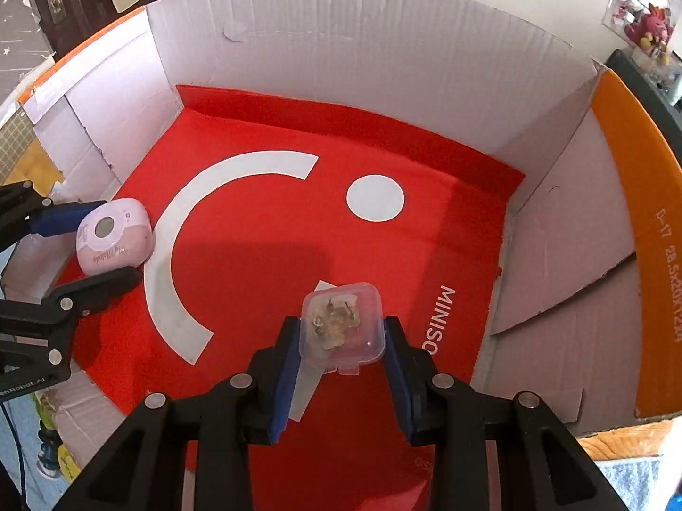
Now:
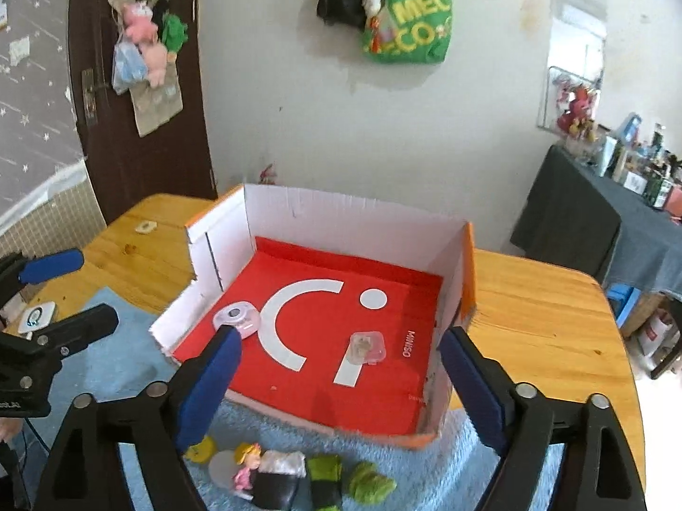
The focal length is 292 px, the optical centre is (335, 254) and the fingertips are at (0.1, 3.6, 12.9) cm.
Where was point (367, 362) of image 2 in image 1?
[341, 365]
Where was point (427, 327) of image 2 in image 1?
[481, 282]
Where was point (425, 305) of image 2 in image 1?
[482, 229]
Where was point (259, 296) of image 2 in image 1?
[162, 190]
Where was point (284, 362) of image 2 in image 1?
[173, 339]
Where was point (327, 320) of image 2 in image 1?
[273, 239]
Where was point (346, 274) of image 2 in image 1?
[326, 142]
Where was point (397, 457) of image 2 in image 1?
out of view
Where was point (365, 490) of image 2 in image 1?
out of view
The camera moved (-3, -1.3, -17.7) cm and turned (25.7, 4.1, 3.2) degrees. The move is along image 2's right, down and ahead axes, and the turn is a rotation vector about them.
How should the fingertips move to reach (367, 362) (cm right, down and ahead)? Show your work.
Match in image 1: (341, 365)
Lens distortion: small
Corrected for the turn = (341, 365) rotated by (-25.7, -4.1, -3.2) degrees = (331, 562)
Parallax in y = 562 - 362 = 200 px
Pixels from centre = 562 - 254 = 308 px
Depth = (focal length * move down - pixels from centre * move ahead) / parallax = (292 * (-1.3) - 308 * (-17.7)) / 200 = (-379.6 - (-5451.6)) / 200 = 5072 / 200 = 25.4 cm
Right of the camera ~ 3.0 cm
Down from the camera ~ 9.9 cm
Offset = (right, down, depth) - fingertips = (3.0, 9.9, 25.4) - (0.1, 3.6, 12.9) = (2.9, 6.3, 12.5) cm
Would closing now pinch that exact spot? no
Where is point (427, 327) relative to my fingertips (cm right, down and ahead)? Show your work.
Match in image 1: (481, 282)
Lens distortion: large, but it mostly cancels out here
Corrected for the turn = (481, 282) rotated by (-25.7, -4.1, -3.2) degrees = (481, 417)
Parallax in y = 417 - 327 = 90 px
Pixels from centre = 417 - 254 = 163 px
Depth = (focal length * move down - pixels from centre * move ahead) / parallax = (292 * (-1.3) - 163 * (-17.7)) / 90 = (-379.6 - (-2885.1)) / 90 = 2505.5 / 90 = 27.8 cm
Right of the camera ~ 9.3 cm
Down from the camera ~ 7.4 cm
Offset = (right, down, depth) - fingertips = (9.3, 7.4, 27.8) - (0.1, 3.6, 12.9) = (9.2, 3.8, 14.9) cm
Would closing now pinch that exact spot? no
